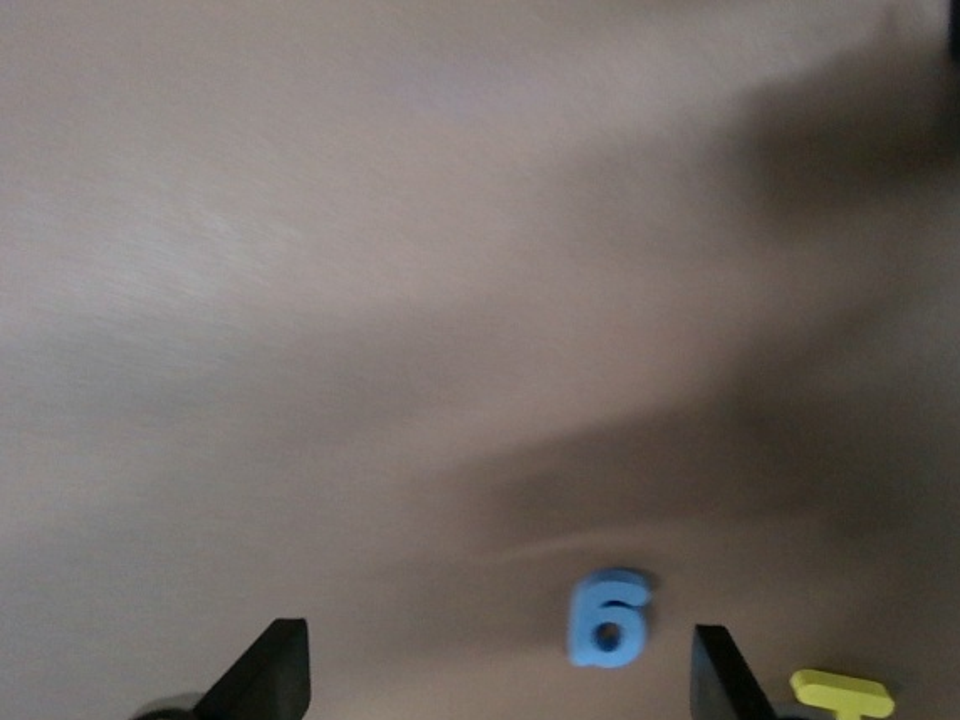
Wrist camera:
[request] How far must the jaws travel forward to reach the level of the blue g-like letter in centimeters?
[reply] approx. 4.5 centimeters
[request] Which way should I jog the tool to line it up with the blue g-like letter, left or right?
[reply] right
